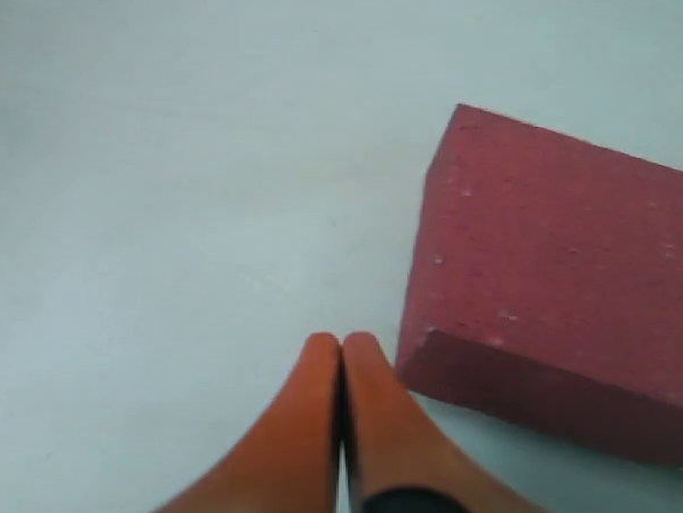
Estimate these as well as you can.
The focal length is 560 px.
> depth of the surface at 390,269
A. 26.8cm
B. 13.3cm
A. 26.8cm
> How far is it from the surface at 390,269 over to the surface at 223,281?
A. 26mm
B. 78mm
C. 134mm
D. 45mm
B. 78mm
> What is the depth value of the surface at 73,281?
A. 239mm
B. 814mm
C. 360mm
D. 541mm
A. 239mm
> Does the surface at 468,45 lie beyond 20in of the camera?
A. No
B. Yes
A. No
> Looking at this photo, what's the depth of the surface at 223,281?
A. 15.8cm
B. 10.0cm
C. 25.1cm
C. 25.1cm
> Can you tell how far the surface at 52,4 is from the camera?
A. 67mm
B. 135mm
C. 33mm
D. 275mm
D. 275mm
